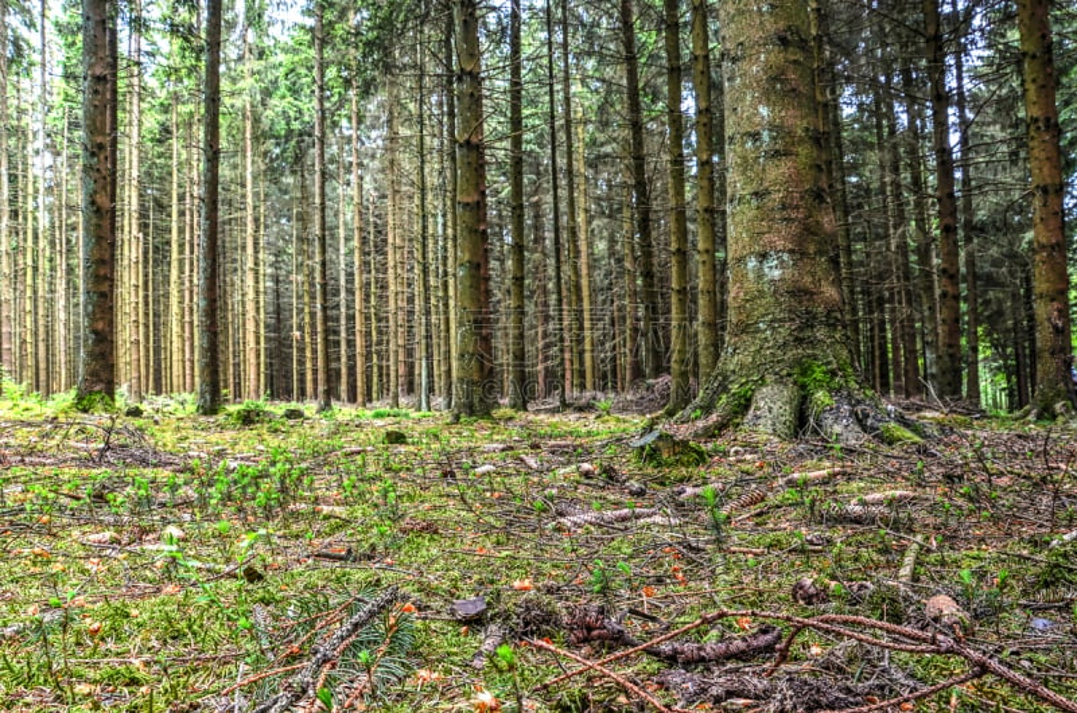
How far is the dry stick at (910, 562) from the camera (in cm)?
220.9
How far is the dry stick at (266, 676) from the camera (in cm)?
146.7
